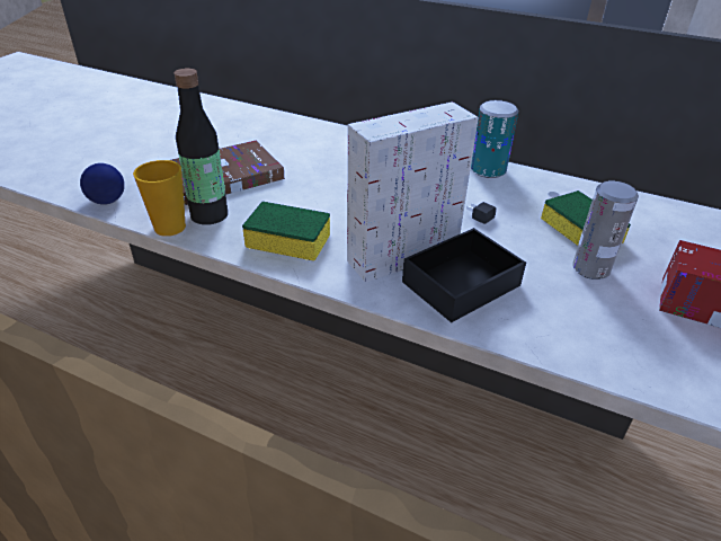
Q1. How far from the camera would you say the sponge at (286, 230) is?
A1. About 83.3 cm.

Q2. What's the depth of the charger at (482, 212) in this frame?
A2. About 91.8 cm.

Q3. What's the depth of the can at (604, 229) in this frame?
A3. About 76.8 cm.

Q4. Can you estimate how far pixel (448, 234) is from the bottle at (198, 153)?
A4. About 38.0 cm.

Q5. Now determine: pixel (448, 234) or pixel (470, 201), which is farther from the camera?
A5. Pixel (470, 201).

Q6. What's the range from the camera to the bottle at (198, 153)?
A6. About 83.6 cm.

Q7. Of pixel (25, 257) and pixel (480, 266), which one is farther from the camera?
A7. Pixel (25, 257).

